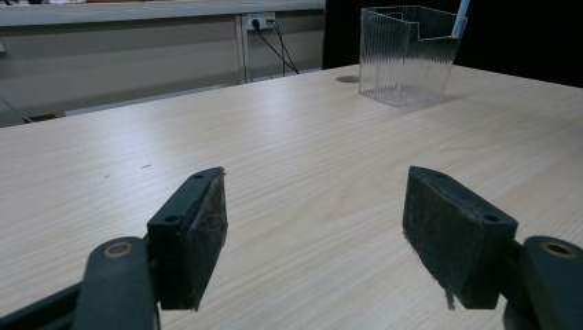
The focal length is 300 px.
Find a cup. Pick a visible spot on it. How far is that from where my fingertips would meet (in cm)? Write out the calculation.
Where the fingertips would meet: at (317, 184), depth ≈ 11.4 cm
Cup: at (407, 54), depth ≈ 36.0 cm
Ahead = object depth - fingertip depth = 36.0 - 11.4 = 24.6 cm
Right of the fingertips ≈ 13.1 cm
Down from the fingertips ≈ -14.2 cm
Total distance = √(ahead² + right² + down²) = √(24.6² + 13.1² + (-14.2)²) = 31.3 cm
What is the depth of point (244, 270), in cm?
17.3
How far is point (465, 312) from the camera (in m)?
0.148
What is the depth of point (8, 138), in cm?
33.2
